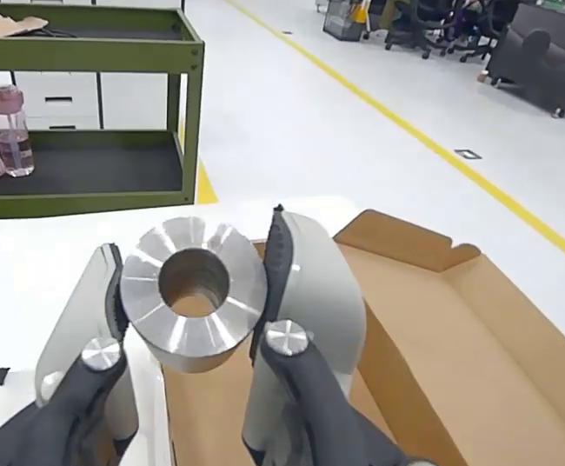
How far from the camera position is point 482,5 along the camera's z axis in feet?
12.212

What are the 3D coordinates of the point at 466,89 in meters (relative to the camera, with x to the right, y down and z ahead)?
(1.292, -1.029, 3.184)

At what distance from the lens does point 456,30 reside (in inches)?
155.66

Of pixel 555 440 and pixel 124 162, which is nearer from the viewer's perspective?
pixel 555 440

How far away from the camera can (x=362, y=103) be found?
8.852ft

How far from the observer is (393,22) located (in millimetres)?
4033

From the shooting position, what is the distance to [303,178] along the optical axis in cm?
186.9

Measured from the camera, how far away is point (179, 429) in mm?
357

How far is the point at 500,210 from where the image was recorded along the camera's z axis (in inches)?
74.35

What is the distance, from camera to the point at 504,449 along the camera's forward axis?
348mm

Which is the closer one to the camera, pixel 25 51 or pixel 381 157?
pixel 25 51

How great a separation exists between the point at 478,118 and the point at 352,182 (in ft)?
4.290

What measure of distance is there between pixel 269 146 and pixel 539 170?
1.368 m

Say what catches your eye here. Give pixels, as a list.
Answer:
- metal bushing [193,320]

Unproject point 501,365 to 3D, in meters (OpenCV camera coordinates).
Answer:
(0.231, 0.141, 0.474)

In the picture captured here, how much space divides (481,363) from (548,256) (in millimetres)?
1462

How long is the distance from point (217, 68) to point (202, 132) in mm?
1028

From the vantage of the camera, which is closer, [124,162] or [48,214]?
[48,214]
